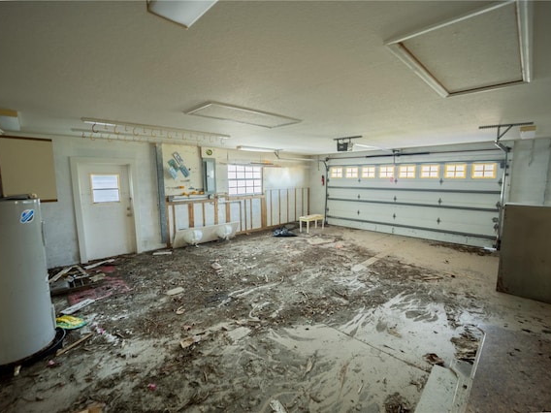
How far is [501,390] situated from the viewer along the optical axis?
6.05ft

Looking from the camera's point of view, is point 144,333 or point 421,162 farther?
point 421,162

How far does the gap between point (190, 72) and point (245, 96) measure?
638 millimetres

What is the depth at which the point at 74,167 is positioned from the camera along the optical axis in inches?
185

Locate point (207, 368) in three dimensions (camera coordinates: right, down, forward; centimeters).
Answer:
(-62, 149, 219)

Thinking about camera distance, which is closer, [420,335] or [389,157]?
[420,335]

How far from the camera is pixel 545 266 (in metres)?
3.19

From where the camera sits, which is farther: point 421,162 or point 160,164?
point 421,162

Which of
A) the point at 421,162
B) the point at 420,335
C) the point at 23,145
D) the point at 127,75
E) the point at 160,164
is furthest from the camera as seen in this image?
the point at 421,162

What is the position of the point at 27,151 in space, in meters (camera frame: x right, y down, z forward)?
(-3.29, -0.73, 3.26)

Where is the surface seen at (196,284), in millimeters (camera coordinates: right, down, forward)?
(-1287, 1285, 3944)

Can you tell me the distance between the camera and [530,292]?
10.8 feet

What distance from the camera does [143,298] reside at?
3.52 metres

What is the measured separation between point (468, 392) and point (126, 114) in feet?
14.9

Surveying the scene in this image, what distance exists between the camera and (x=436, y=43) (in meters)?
1.39

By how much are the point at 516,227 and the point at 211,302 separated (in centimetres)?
453

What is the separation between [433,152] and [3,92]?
8.06 metres

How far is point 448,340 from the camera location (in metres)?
2.49

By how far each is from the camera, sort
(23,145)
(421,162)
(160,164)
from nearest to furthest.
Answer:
(23,145) < (160,164) < (421,162)

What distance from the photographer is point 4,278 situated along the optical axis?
2.19 m

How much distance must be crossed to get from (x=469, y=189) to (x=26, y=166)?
28.8 feet

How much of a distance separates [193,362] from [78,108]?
3.05 metres

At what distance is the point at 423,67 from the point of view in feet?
5.57
